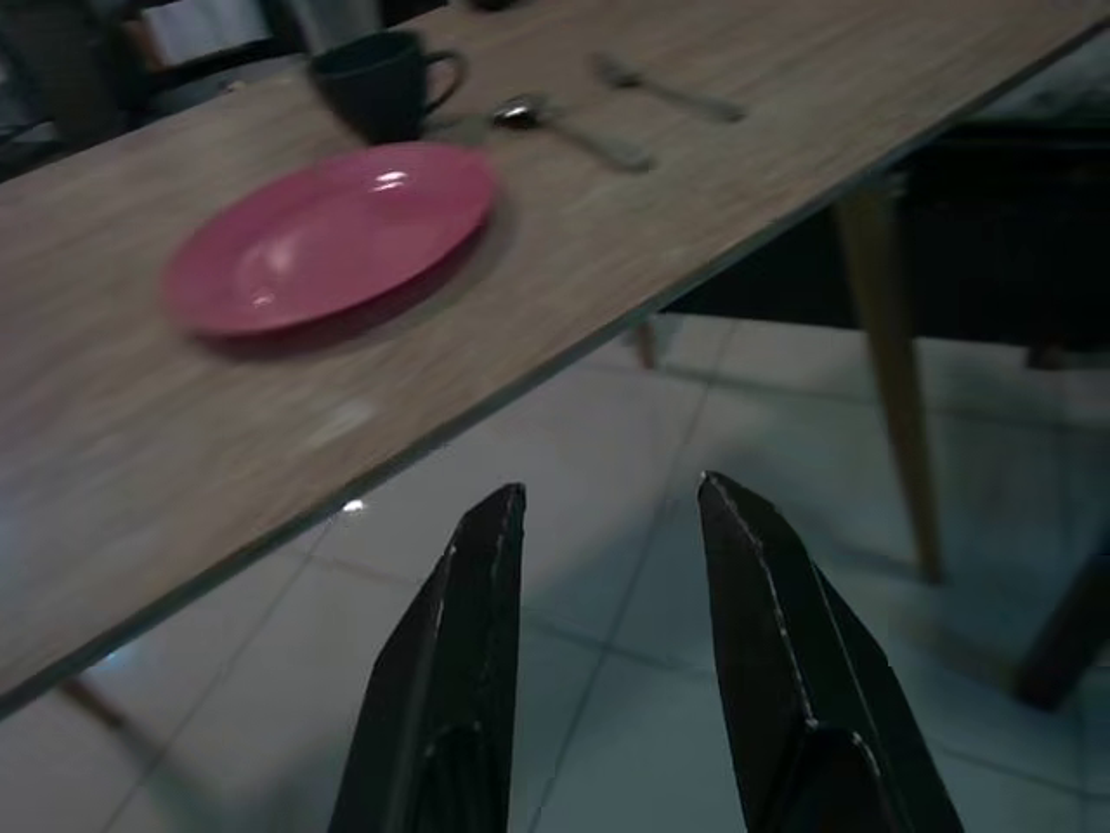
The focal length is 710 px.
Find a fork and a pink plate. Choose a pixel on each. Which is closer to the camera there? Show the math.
Fork: at (668, 91), depth ≈ 50.7 cm
Pink plate: at (332, 235), depth ≈ 45.6 cm
Compare the depths: 45.6 < 50.7
Answer: pink plate
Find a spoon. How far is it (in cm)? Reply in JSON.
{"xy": [573, 131], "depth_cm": 49.2}
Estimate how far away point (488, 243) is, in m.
0.408
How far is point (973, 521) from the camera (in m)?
0.928
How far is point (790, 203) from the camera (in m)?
0.375
